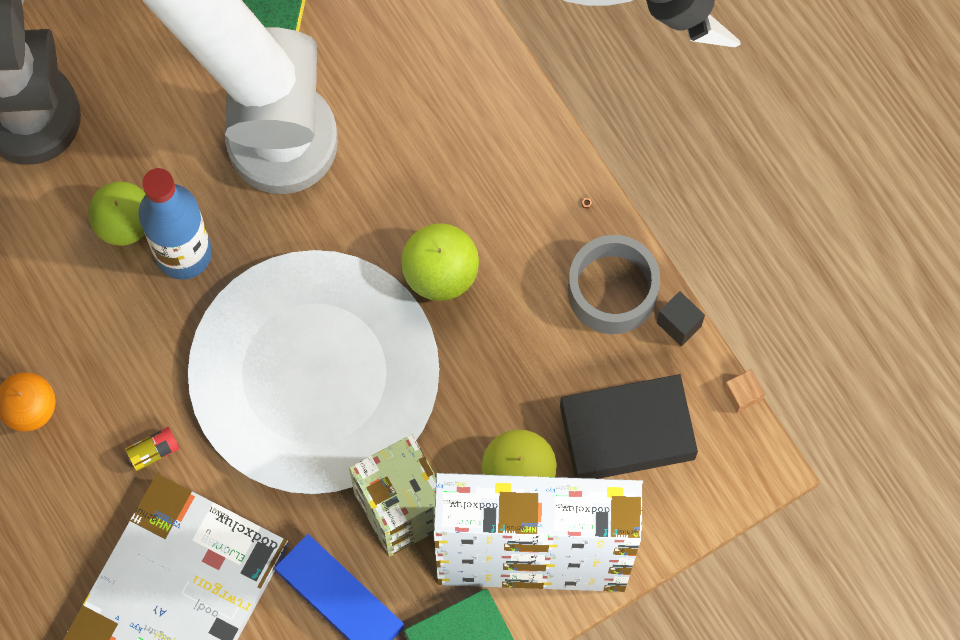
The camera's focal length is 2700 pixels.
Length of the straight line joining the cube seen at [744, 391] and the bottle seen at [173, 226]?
Close to 0.60 m.

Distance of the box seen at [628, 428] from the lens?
I'd say 2.73 m.

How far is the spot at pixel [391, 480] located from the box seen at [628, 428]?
Around 0.26 m.

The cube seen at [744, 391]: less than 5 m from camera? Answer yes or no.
Yes.

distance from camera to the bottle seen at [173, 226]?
It's about 2.67 m away.

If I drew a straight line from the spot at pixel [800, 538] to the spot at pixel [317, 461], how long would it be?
Roughly 1.05 m.

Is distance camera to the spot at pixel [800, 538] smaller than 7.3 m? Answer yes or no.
Yes.

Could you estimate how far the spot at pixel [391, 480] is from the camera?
Depth: 2.63 m.

